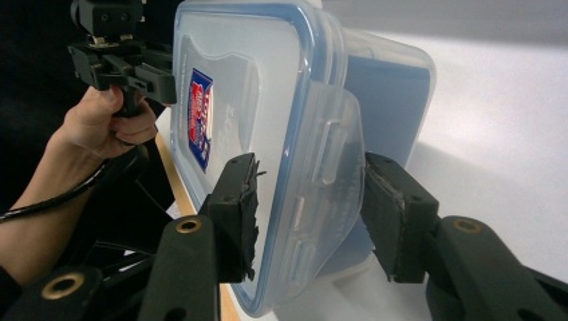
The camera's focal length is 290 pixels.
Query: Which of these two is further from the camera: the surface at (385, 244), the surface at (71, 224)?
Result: surface at (71, 224)
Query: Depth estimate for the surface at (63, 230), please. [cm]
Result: 35.9
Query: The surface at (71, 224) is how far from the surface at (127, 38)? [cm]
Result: 24.9
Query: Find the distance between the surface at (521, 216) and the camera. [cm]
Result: 12.1
